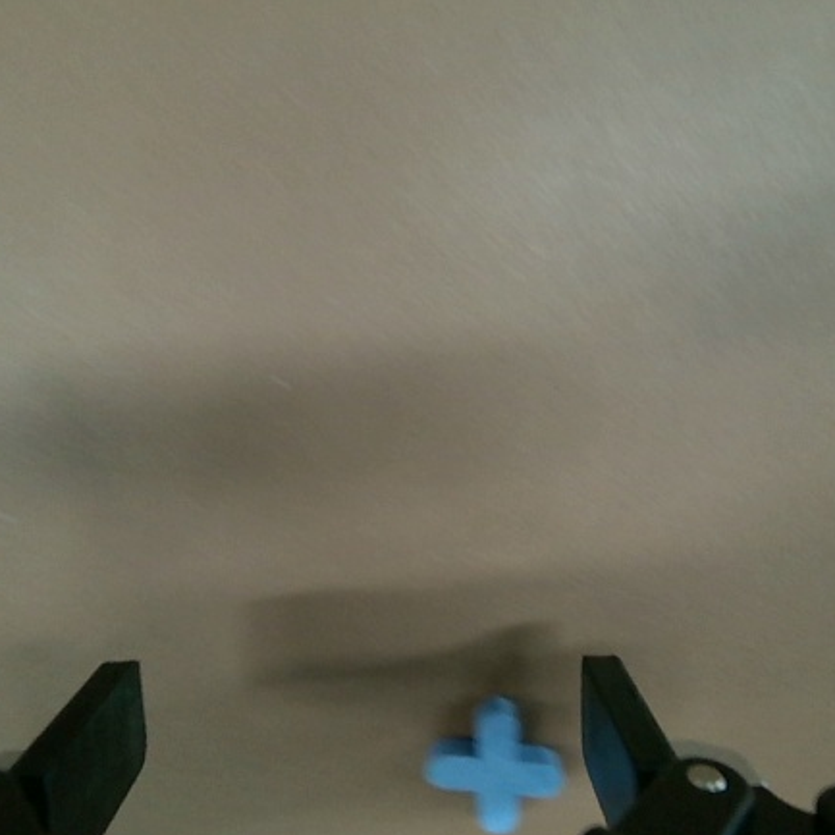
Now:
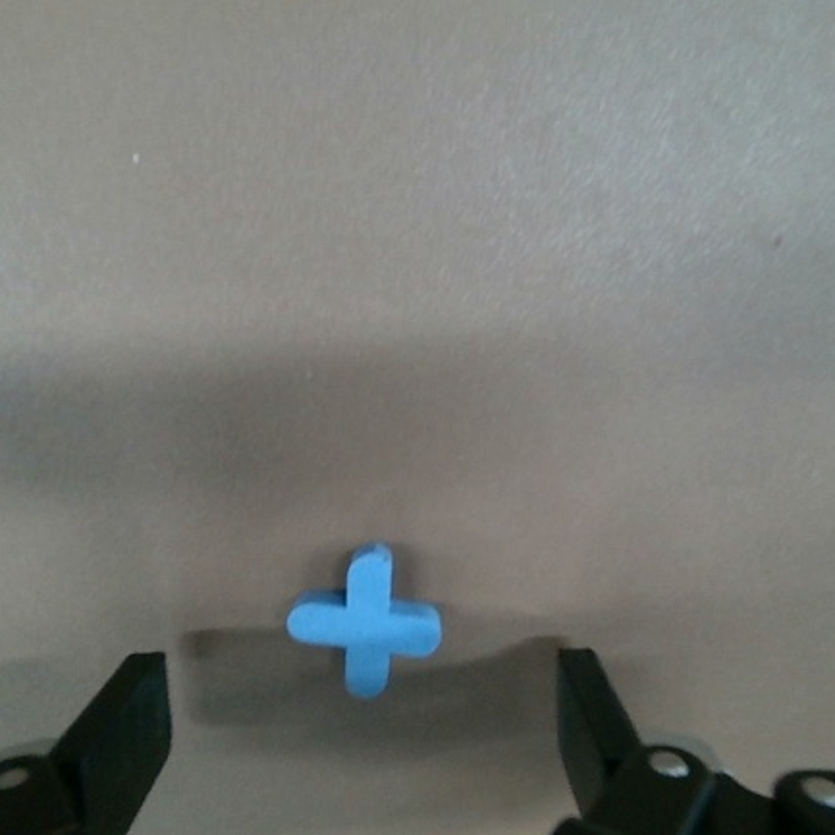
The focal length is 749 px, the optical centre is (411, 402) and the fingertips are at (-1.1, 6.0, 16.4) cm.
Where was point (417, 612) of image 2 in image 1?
[539, 758]
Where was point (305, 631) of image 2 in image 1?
[439, 778]
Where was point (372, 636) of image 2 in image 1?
[500, 781]
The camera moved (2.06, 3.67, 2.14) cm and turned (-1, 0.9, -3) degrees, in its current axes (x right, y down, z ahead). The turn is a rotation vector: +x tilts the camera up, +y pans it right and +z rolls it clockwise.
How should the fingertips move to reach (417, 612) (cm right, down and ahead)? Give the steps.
In image 1: (539, 758)
Lens distortion: small
Corrected for the turn = (539, 758) rotated by (1, -0.9, 3) degrees = (508, 747)
Disparity in y = 747 - 612 = 135 px
Pixels from centre = 747 - 402 = 345 px
Depth = (focal length * move down - pixels from centre * move ahead) / disparity = (749 * 3.67 - 345 * 2.14) / 135 = (2748.83 - 738.3) / 135 = 2010.53 / 135 = 14.9 cm
Right of the camera = (x - centre x) * depth / focal length = (417 - 411) * 14.9 / 749 = 0.1 cm
Down from the camera = (y - centre y) * depth / focal length = (612 - 402) * 14.9 / 749 = 4.2 cm
Offset = (right, down, depth) - fingertips = (0.1, 4.2, 14.9) - (-1.1, 6.0, 16.4) = (1.2, -1.8, -1.5) cm
Between the fingers? no
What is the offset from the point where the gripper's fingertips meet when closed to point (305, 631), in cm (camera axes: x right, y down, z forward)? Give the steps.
In image 1: (439, 778)
Lens distortion: small
Corrected for the turn = (439, 778) rotated by (1, -0.9, 3) degrees = (408, 762)
Disparity in y = 762 - 631 = 131 px
Pixels from centre = 762 - 402 = 360 px
Depth = (focal length * move down - pixels from centre * move ahead) / disparity = (749 * 3.67 - 360 * 2.14) / 131 = (2748.83 - 770.4) / 131 = 1978.43 / 131 = 15.1 cm
Right of the camera = (x - centre x) * depth / focal length = (305 - 411) * 15.1 / 749 = -2.1 cm
Down from the camera = (y - centre y) * depth / focal length = (631 - 402) * 15.1 / 749 = 4.6 cm
Offset = (right, down, depth) - fingertips = (-2.1, 4.6, 15.1) - (-1.1, 6.0, 16.4) = (-1.0, -1.4, -1.3) cm
Between the fingers? maybe
